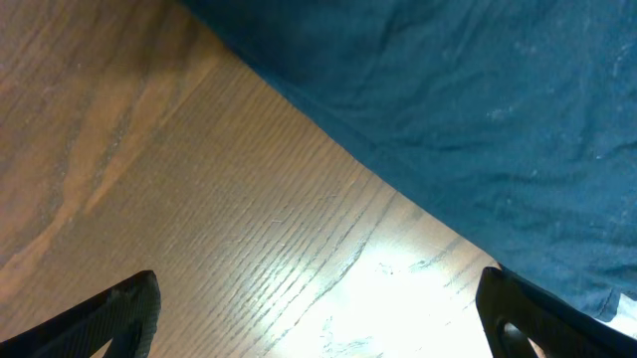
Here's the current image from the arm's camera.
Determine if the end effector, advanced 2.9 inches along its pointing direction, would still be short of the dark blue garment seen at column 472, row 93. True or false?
True.
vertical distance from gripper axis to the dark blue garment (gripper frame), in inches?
1.3 inches up.
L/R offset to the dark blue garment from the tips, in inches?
4.0 inches to the right.
